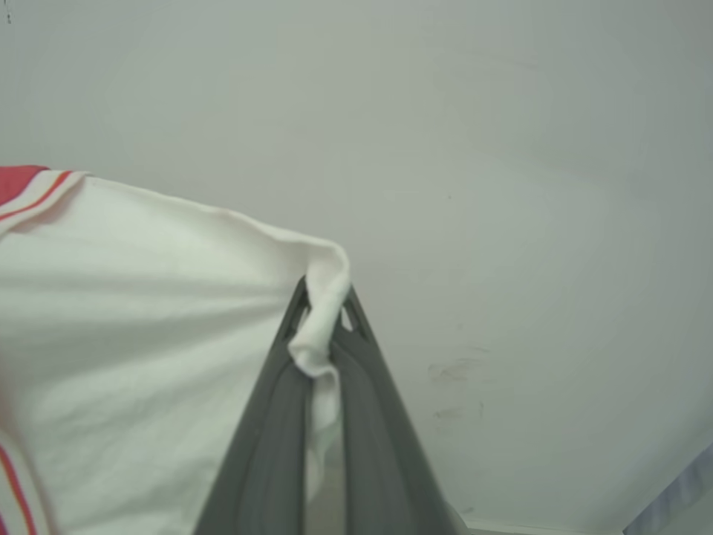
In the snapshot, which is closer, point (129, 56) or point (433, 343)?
point (129, 56)

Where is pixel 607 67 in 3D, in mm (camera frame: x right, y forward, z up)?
(288, 427, 229)

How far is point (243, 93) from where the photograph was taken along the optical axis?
40.5cm

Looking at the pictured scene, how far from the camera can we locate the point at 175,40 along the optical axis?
0.376m

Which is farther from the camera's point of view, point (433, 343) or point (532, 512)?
point (532, 512)

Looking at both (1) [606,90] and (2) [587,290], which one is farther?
(2) [587,290]

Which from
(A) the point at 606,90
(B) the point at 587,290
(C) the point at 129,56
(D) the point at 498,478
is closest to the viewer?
(C) the point at 129,56

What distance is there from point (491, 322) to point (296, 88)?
429mm

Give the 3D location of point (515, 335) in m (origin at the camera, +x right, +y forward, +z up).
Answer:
(0.244, 0.580, -0.105)

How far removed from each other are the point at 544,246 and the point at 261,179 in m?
0.395

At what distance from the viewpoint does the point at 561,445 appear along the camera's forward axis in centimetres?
69.4

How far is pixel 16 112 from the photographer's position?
1.270 feet

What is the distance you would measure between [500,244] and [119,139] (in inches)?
20.18

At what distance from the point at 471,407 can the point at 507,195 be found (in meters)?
0.366

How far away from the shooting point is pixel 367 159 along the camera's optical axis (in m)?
0.451

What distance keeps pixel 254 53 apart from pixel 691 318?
741 millimetres

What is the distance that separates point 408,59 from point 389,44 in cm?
2.7

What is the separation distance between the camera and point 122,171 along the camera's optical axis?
428 mm

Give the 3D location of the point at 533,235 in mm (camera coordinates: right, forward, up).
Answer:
(240, 513, 43)

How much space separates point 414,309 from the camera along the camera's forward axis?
0.546m

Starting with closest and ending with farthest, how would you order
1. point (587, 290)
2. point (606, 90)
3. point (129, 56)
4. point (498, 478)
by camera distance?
point (129, 56), point (606, 90), point (587, 290), point (498, 478)

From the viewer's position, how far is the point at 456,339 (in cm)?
57.5

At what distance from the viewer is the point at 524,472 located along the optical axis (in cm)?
71.9
